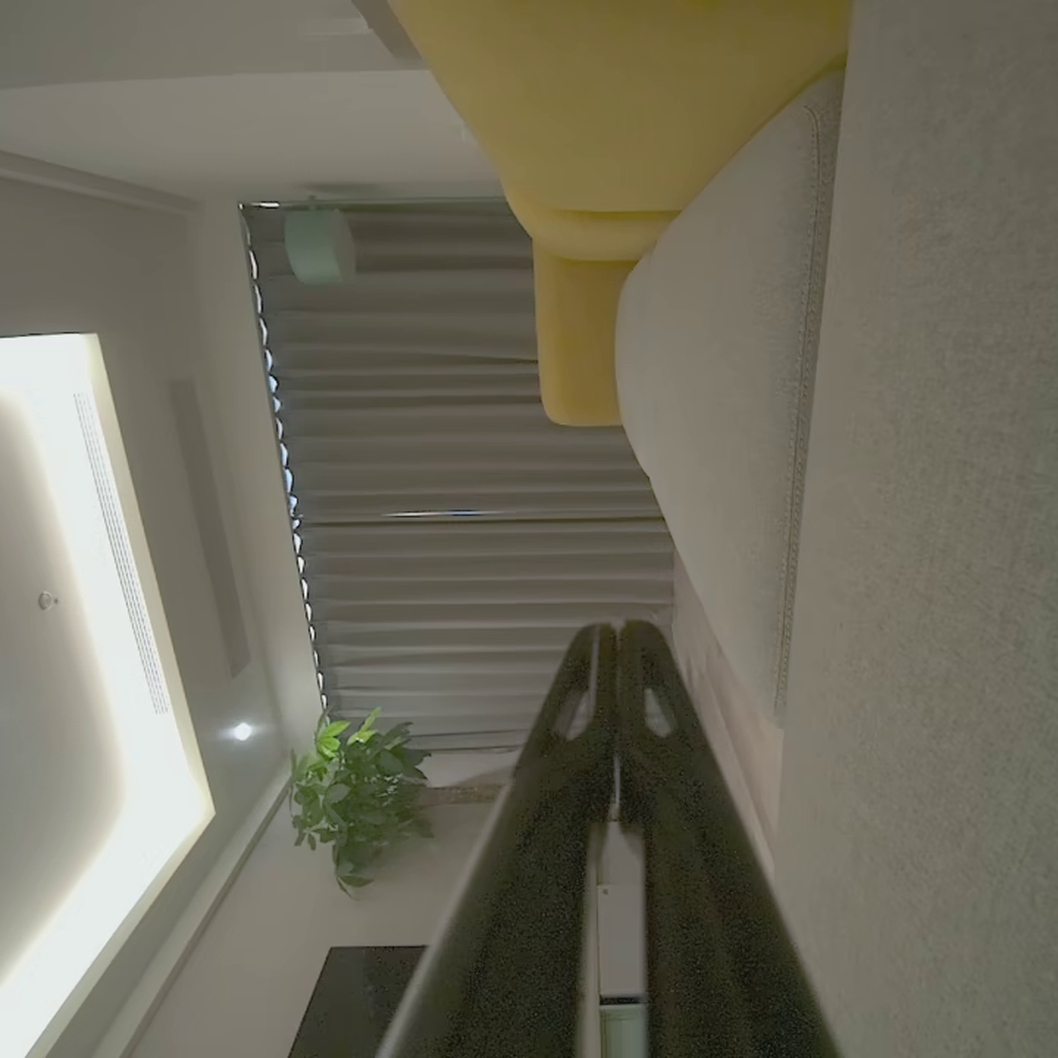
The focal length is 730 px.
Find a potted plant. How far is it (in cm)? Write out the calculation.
Position in the image: (357, 781)
Edges: (356, 730), (362, 886)
Size in pixels = √((362 - 356)² + (886 - 730)²) = 156 px
Real size ≈ 71.8 cm
Depth = focal length · real size / size in pixels = 730 · 71.8 / 156 = 336.0 cm
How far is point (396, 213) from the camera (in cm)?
328.6
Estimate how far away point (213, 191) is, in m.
2.914
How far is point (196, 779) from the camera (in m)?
3.253
